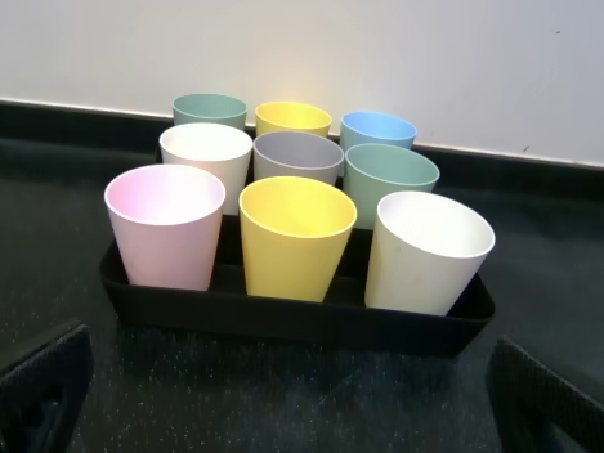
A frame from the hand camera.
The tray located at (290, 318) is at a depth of 26.8 centimeters.
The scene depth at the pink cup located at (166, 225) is 23.2 centimeters.
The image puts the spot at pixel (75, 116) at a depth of 44.8 centimeters.
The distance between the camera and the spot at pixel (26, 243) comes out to 32.7 centimeters.
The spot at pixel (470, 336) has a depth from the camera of 28.2 centimeters.
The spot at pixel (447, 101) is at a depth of 46.8 centimeters.
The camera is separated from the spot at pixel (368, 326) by 27.4 centimeters.
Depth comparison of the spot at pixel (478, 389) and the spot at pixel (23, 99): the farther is the spot at pixel (23, 99).
